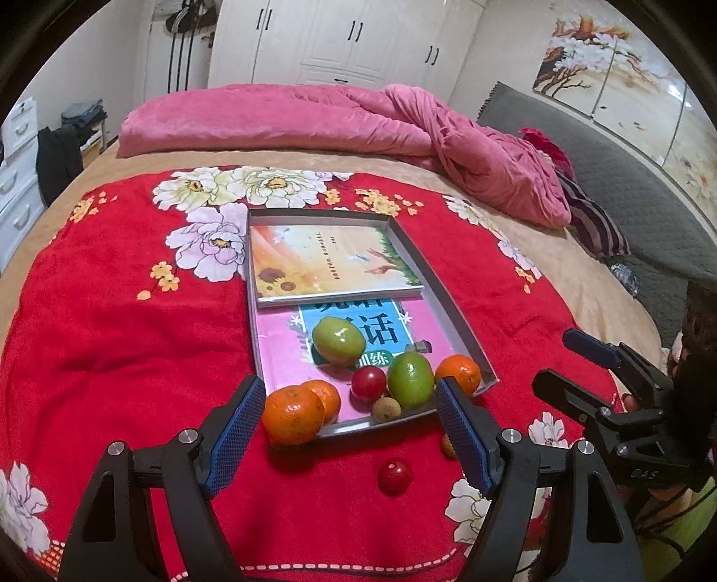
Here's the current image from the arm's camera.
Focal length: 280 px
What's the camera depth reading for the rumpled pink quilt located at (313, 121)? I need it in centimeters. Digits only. 60.9
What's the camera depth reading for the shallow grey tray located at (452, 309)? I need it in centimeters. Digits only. 31.8
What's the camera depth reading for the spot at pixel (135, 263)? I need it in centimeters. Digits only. 25.3
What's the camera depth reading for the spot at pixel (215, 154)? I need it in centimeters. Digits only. 52.4
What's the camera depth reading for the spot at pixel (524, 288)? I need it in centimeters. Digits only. 42.3
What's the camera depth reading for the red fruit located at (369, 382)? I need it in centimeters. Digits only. 22.3
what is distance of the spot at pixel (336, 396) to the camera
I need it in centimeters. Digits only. 20.7
